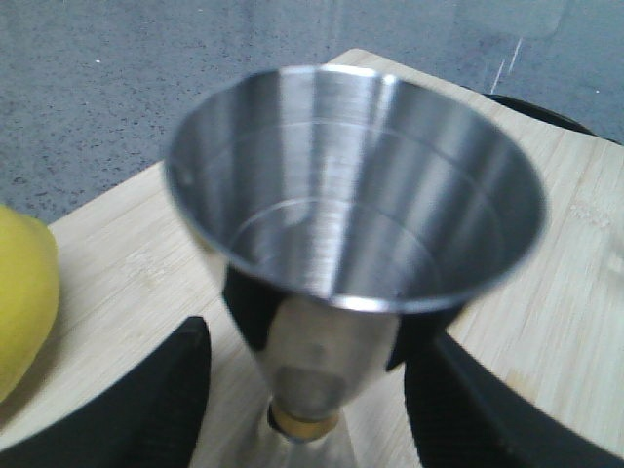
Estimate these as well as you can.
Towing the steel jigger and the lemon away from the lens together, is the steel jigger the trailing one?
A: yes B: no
A
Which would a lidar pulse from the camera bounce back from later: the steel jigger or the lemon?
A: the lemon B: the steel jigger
A
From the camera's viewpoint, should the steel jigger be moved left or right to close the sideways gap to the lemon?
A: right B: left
B
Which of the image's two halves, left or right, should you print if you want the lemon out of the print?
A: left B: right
B
